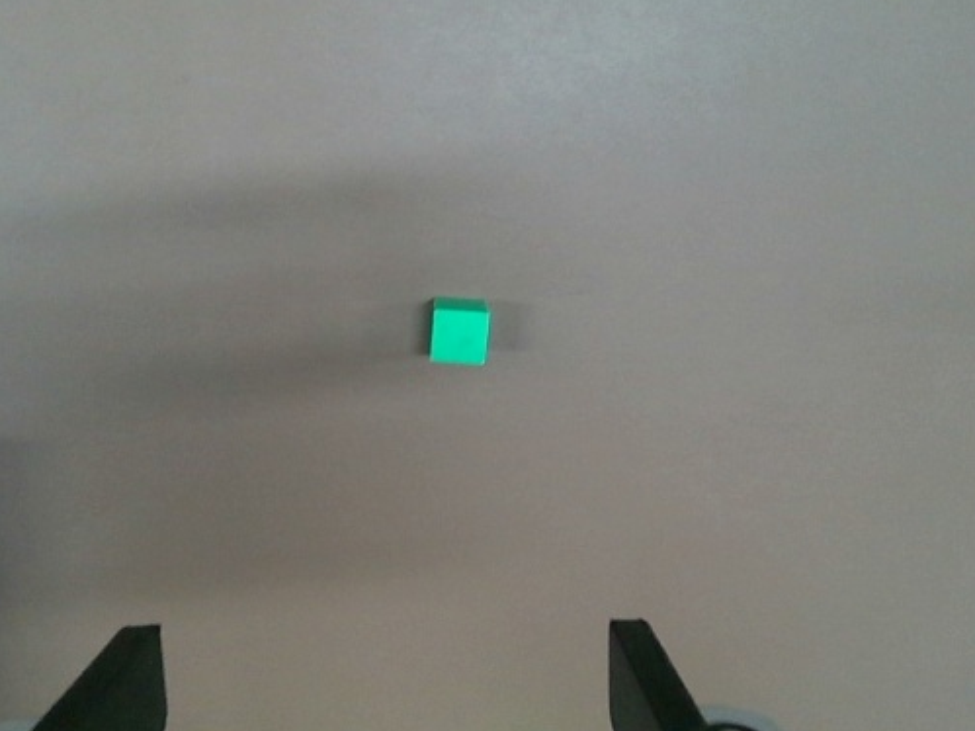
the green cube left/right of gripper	right
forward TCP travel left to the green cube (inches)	12.9
